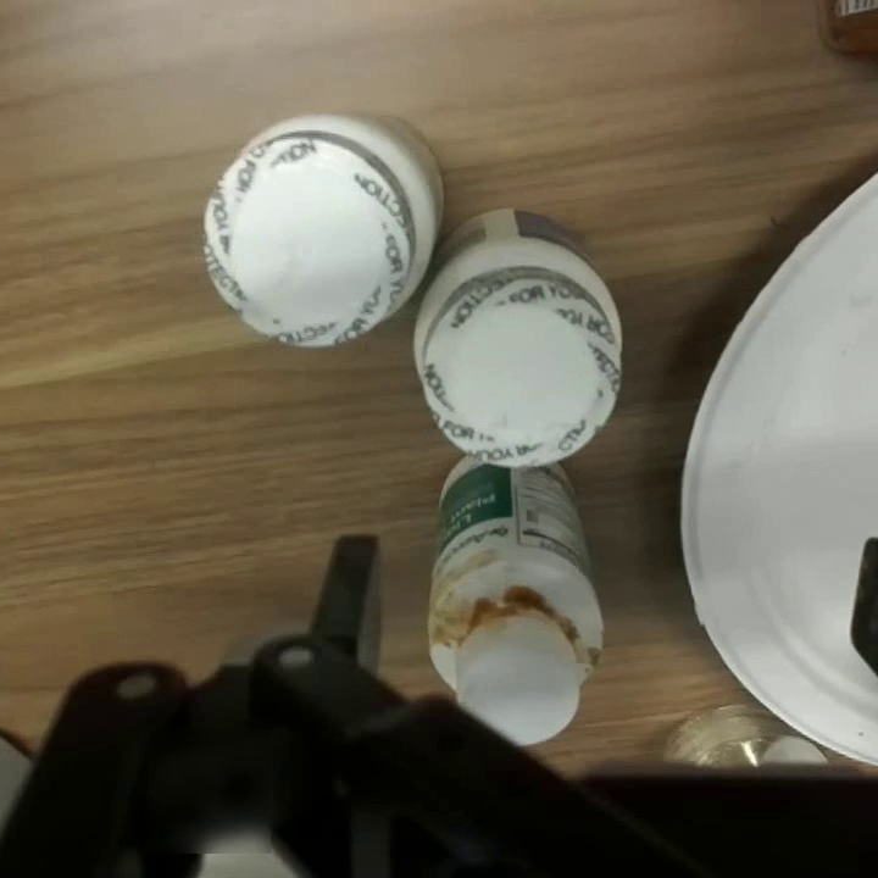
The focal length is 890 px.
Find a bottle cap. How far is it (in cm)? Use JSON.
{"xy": [516, 668], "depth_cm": 18.8}
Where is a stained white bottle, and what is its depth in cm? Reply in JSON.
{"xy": [511, 607], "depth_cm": 20.0}
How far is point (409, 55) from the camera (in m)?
0.233
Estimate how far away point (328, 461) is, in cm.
27.6
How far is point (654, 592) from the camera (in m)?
0.290
